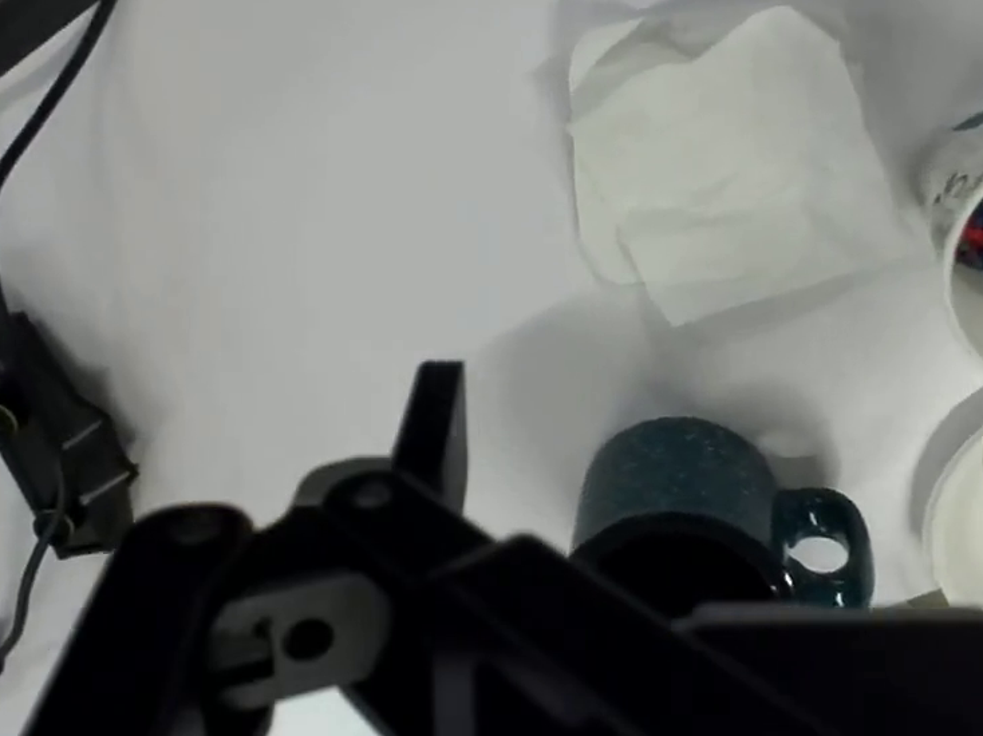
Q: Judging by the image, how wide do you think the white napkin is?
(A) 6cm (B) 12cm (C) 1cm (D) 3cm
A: B
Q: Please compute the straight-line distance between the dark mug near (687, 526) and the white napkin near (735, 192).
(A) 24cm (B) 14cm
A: B
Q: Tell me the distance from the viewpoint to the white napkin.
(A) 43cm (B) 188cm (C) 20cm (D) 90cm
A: A
